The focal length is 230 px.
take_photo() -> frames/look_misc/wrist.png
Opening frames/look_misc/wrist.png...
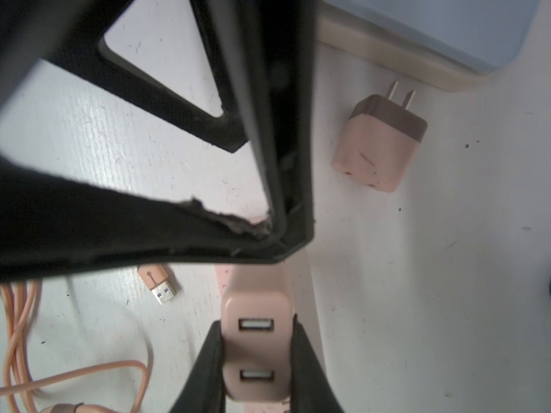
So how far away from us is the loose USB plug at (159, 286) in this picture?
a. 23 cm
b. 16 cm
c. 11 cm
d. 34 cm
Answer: b. 16 cm
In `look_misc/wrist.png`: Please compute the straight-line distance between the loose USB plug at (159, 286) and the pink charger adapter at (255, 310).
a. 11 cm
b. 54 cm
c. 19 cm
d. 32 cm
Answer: a. 11 cm
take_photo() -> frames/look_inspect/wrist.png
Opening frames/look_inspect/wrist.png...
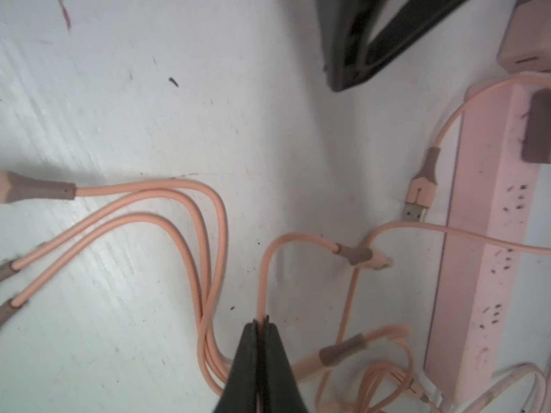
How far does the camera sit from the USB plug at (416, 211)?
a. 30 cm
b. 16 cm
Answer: b. 16 cm
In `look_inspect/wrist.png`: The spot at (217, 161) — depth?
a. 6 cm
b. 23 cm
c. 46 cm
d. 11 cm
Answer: d. 11 cm
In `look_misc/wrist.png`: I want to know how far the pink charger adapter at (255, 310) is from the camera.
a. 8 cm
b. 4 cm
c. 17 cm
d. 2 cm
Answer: a. 8 cm
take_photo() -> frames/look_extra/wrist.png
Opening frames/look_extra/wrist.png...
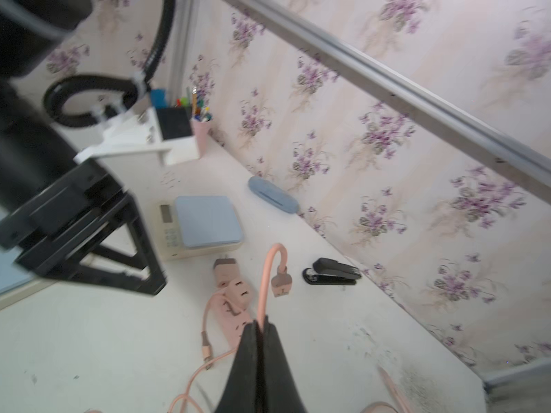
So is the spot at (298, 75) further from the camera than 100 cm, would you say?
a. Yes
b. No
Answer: b. No
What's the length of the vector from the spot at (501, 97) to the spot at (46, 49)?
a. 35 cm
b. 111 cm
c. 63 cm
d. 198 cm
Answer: c. 63 cm
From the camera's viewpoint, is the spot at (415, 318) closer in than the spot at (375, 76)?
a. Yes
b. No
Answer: b. No
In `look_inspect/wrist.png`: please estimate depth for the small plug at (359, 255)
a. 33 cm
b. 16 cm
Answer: b. 16 cm
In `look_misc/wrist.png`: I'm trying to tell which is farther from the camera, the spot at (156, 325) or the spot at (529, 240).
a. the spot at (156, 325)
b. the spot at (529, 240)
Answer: b. the spot at (529, 240)
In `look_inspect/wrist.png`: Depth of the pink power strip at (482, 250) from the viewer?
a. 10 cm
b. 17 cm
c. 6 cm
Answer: b. 17 cm
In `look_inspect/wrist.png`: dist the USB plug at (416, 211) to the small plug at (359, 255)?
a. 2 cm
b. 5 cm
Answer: b. 5 cm
